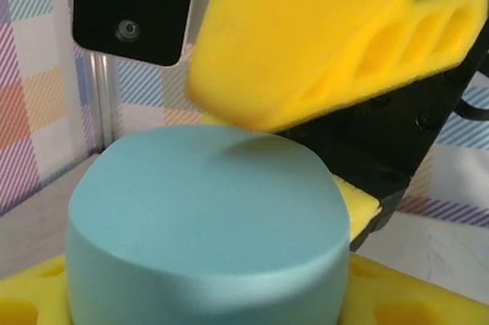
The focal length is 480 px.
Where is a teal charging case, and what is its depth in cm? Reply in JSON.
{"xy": [207, 239], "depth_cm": 5.5}
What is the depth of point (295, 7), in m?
0.073
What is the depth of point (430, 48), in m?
0.088
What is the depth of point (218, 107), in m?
0.075
